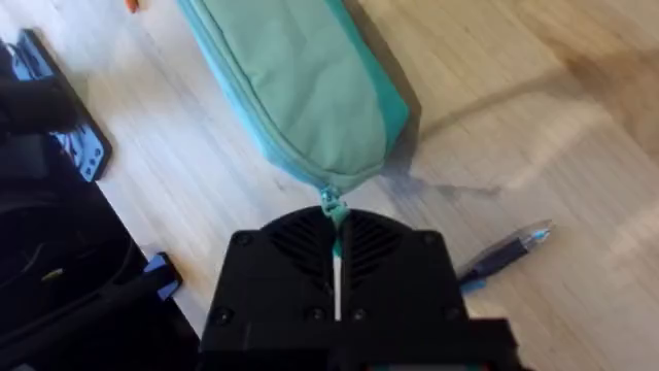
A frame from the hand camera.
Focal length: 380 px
- I wonder if the black pen at <506, 251> is further away from the camera than the spot at <633, 86>. Yes or no?
- Yes.
- How far is the spot at <449, 205> from me, looking through this camera? Give it in millimetres. Roughly is fine. Spell it out.
- Two hundred fifty-eight millimetres.
- how much further is the spot at <118, 226> than the spot at <40, 88> from the cam
Give it in millimetres. Roughly is fine. Spell it out.
- Eight hundred ninety-four millimetres.
- How far apart are the black pen at <506, 251> and the spot at <40, 88> in real space, point to point? Give it in millimetres. Roughly is fine. Spell it out.
- Five hundred sixteen millimetres.
- Which is nearer to the camera, would you say: the spot at <43, 192> or the spot at <401, 148>?
- The spot at <401, 148>.
- Distance of the spot at <295, 170> from the lens? Give it in millimetres. Roughly is fine. Spell it out.
- Two hundred eight millimetres.
